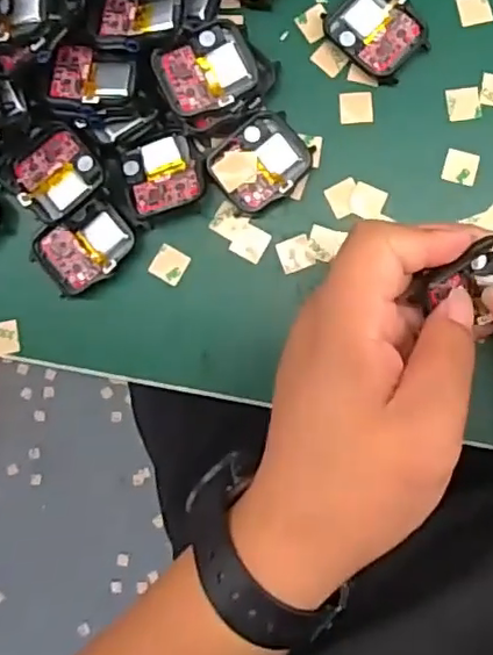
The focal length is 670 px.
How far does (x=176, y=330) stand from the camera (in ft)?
1.063

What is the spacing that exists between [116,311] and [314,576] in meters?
0.148

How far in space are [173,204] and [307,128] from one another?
0.241 feet

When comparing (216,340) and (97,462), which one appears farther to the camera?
(97,462)

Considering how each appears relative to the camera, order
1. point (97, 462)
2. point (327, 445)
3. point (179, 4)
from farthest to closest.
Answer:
point (97, 462) → point (179, 4) → point (327, 445)

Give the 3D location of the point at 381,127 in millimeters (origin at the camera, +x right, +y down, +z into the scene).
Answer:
(65, -97, 305)

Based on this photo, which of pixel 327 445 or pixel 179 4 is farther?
pixel 179 4

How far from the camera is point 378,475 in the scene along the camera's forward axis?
0.239 metres

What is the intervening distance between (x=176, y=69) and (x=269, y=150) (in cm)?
5.6

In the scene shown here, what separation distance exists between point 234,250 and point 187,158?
0.048 m

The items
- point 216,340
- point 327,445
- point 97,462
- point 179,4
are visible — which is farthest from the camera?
point 97,462

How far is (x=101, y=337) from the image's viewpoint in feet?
1.084

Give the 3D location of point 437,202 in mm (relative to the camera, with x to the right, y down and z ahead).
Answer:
(90, -59, 302)

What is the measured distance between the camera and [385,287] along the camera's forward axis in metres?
0.239

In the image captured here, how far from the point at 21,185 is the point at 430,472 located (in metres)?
0.215

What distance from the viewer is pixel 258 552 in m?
0.261

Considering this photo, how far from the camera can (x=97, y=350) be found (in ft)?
1.088

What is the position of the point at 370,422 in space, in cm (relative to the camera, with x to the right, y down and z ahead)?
(4.4, 3.1, 23.7)

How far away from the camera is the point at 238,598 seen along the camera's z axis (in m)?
0.264

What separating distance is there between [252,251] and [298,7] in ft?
0.402

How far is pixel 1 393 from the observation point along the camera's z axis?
109.1 cm

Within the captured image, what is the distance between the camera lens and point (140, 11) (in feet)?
0.951

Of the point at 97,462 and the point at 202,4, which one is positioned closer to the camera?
the point at 202,4
